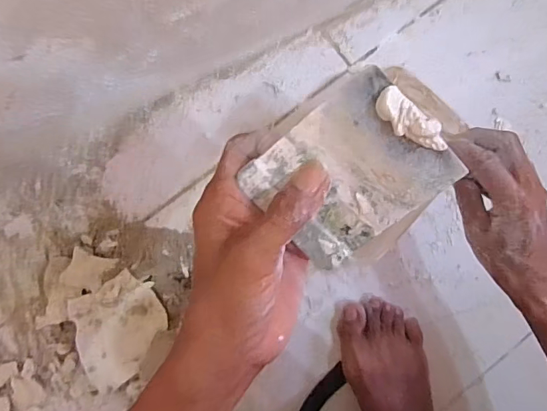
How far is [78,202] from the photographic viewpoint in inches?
21.89

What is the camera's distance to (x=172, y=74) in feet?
1.740

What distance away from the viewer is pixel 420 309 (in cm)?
52.2

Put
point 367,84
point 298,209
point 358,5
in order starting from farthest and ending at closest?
1. point 358,5
2. point 298,209
3. point 367,84

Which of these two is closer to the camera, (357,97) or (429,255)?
(357,97)

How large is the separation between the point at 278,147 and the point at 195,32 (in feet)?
0.751

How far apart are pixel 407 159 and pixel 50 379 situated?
50.8 centimetres

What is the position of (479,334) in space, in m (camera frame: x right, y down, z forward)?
(0.254, 0.158, 0.514)

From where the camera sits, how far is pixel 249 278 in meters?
0.233

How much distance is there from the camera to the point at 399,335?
50.7cm

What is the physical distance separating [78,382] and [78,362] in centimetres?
2.5

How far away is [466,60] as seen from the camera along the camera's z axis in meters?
0.507

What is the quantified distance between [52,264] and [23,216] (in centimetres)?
6.7

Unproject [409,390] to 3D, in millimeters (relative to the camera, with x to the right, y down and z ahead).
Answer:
(157, 206, 496)

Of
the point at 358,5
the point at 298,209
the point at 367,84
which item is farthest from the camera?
the point at 358,5

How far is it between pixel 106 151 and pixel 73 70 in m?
0.165

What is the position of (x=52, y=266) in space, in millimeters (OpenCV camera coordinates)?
(-236, 62, 551)

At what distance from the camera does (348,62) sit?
20.52 inches

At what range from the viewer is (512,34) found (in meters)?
0.492

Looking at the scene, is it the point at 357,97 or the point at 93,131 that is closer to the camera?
the point at 357,97

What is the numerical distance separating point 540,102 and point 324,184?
42.9 cm

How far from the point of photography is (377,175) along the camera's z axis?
0.231 m

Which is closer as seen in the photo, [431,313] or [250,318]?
[250,318]
